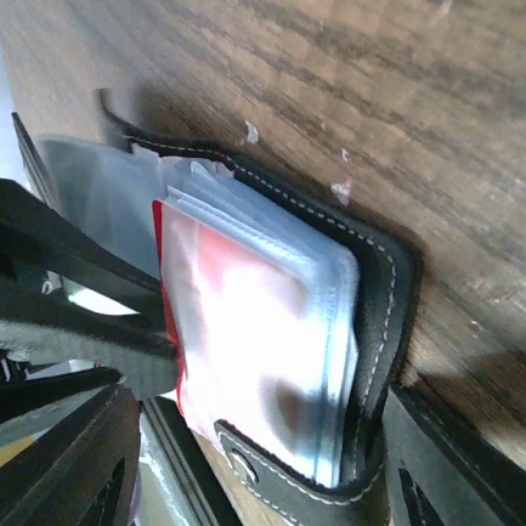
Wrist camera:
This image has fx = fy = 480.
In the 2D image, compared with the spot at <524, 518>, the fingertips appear higher.
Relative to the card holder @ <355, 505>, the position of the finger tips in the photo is higher.
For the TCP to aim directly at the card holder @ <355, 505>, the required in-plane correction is 2 cm right and 1 cm down.
